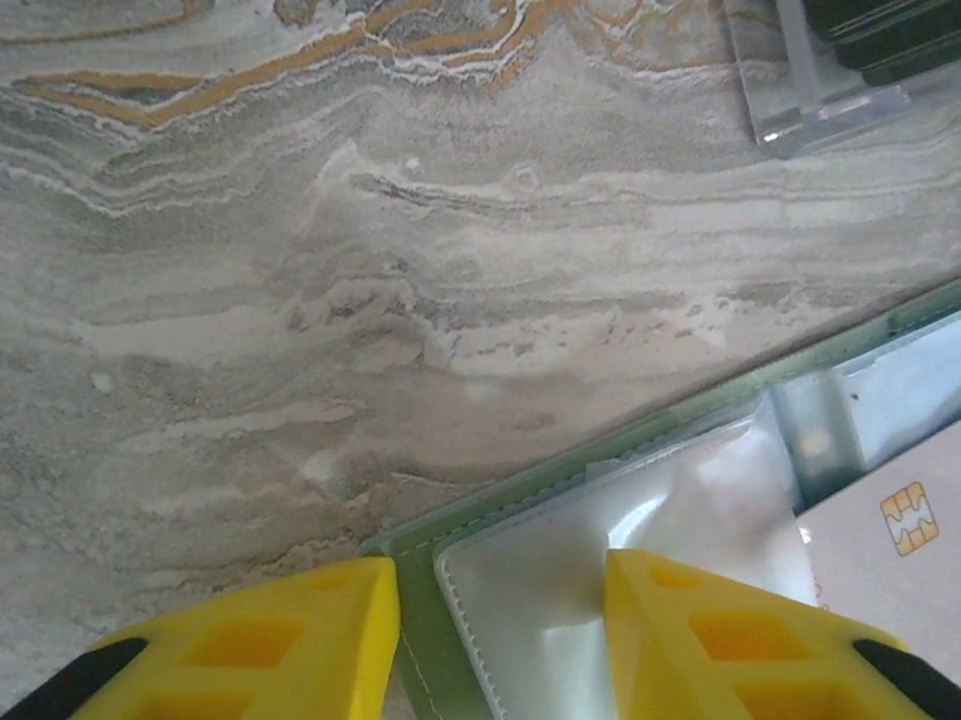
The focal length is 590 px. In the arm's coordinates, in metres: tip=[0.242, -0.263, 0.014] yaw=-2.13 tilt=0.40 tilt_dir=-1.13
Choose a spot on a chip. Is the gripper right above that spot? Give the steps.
Chip: at (909, 516)
Where the gripper would land: (496, 582)
Error right in the image ≈ 0.074 m
Error up in the image ≈ 0.005 m
Image right, in the arm's axes = (cos(yaw), sin(yaw)) = (cos(-2.13), sin(-2.13)) = (-0.531, -0.848)
Image up, in the arm's axes = (-sin(yaw), cos(yaw)) = (0.848, -0.531)
Move = error right × image right + error up × image up = 0.074 × (-0.531, -0.848) + 0.005 × (0.848, -0.531) = (-0.035, -0.065) m
Goal = tip + move = (0.242, -0.263) + (-0.035, -0.065) = (0.207, -0.328) m
Distance to move = √((-0.035)² + (-0.065)²) = 0.074 m
Lined up (within 0.02 m)? 0.074 ≥ 0.02, so no
